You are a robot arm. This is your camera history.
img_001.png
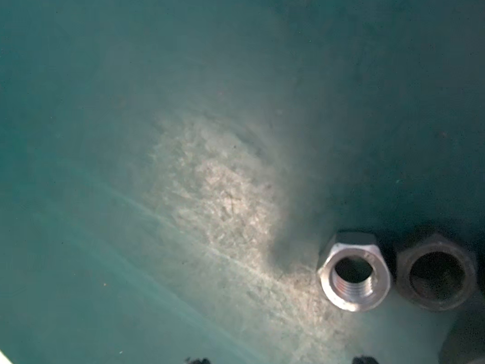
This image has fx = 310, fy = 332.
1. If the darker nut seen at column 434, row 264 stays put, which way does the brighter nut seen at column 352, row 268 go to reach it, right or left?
Right
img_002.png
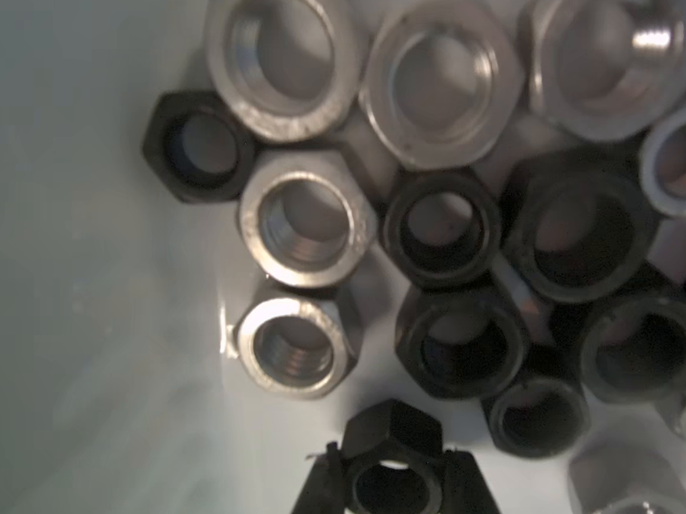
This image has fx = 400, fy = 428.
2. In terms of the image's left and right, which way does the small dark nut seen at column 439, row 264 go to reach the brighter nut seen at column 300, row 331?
Left
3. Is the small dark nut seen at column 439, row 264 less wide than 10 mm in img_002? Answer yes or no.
No
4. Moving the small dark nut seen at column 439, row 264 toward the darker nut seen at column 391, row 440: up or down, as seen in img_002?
Down
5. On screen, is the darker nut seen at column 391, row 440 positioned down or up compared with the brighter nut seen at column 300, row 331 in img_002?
Down
